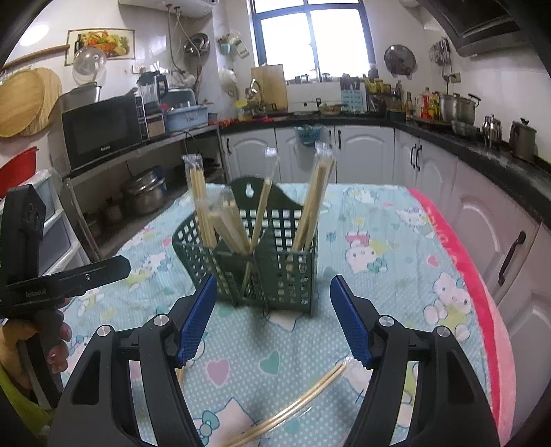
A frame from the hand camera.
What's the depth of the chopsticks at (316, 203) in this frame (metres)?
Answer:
About 0.178 metres
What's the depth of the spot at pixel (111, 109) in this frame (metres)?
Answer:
About 0.608 metres
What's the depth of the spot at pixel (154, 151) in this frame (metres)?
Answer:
About 1.303 metres
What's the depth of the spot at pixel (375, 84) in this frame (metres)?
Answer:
About 1.316 metres
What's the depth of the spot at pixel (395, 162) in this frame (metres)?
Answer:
About 1.193 metres
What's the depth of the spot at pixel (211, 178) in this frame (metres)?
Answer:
About 1.425 metres
